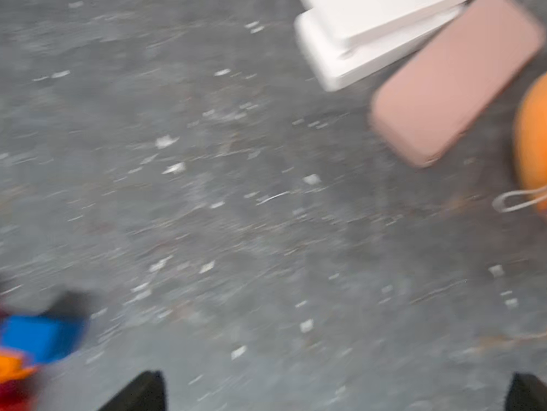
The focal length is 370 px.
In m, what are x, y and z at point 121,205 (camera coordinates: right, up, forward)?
(-0.114, 0.002, 0.316)

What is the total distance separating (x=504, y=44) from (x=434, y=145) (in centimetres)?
11.3

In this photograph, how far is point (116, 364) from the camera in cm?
29.0

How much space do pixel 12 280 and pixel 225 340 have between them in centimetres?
15.9

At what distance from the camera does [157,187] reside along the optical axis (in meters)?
0.32

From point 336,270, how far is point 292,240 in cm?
4.1

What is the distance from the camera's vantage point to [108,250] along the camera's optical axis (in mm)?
309

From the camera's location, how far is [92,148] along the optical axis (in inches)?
13.01

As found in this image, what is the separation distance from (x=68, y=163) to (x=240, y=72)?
6.00 inches

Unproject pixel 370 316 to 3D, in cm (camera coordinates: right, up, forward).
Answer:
(7.5, -7.8, 27.5)

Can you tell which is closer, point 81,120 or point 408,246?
point 408,246

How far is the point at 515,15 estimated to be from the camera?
285mm

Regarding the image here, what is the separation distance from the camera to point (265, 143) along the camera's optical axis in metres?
0.32

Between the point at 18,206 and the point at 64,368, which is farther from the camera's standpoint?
the point at 18,206

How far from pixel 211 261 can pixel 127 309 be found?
6.5 centimetres

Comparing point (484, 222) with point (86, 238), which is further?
point (86, 238)

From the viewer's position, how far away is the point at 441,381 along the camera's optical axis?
0.26m

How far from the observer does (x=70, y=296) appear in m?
0.30

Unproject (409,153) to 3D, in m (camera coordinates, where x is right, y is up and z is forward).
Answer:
(0.111, 0.039, 0.280)

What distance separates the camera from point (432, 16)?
0.955 feet

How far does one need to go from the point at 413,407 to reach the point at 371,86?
0.794ft
